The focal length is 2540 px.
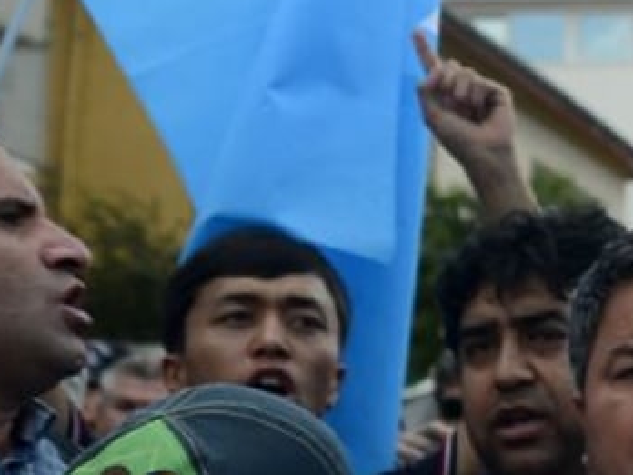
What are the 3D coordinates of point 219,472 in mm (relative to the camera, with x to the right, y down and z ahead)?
(-97, 236, 2572)

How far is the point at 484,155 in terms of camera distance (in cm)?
483

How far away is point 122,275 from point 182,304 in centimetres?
2039

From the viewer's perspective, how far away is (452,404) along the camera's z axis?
5.81 meters

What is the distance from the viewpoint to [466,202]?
3004 centimetres

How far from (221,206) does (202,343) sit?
1.11ft

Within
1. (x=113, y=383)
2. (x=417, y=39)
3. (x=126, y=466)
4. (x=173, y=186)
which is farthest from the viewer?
(x=173, y=186)

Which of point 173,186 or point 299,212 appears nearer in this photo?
point 299,212

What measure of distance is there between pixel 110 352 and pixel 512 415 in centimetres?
322

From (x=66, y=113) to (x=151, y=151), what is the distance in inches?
68.3

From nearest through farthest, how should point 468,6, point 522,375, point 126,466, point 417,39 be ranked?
point 126,466 < point 522,375 < point 417,39 < point 468,6

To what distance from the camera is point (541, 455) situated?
429 centimetres

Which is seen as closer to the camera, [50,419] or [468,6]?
[50,419]

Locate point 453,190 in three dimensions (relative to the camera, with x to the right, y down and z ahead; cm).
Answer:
(175, -60, 3242)

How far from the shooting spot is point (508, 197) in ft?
15.8

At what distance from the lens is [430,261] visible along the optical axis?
2805 cm

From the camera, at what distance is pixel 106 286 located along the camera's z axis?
989 inches

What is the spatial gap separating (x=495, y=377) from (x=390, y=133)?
0.94 meters

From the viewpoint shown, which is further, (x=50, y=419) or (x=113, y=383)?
(x=113, y=383)

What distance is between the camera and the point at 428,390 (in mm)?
8899

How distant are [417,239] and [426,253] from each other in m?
23.0

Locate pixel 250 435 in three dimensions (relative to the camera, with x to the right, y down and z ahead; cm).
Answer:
(-7, 20, 262)

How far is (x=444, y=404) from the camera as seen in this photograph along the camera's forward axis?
19.5 feet
